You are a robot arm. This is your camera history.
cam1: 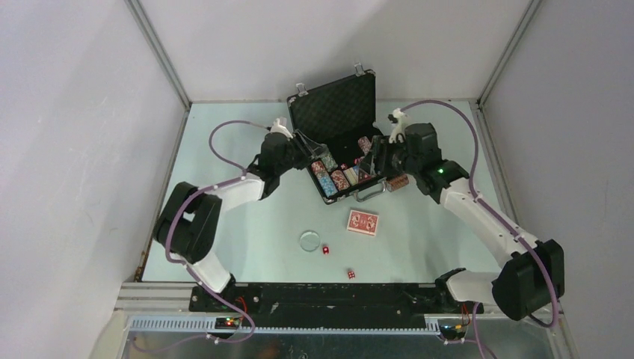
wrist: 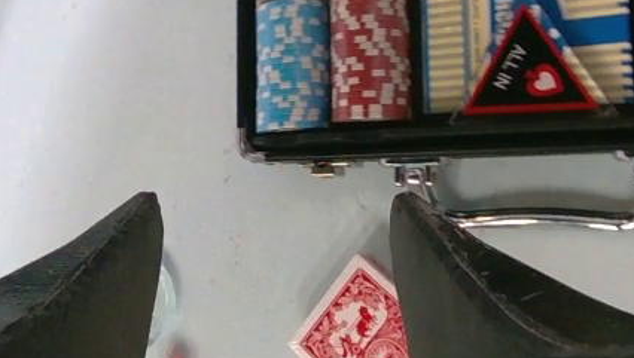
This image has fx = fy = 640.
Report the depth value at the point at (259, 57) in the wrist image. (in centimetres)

About 33.6 cm

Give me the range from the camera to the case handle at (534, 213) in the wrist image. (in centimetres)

About 31.2 cm

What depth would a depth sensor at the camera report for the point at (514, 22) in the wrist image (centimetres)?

About 29.1 cm

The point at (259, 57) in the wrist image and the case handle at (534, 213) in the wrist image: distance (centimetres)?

About 15.8 cm

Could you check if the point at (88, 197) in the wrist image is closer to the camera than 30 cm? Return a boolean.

False

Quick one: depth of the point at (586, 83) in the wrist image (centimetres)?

About 27.8 cm

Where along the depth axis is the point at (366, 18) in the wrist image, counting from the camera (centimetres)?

About 30.6 cm

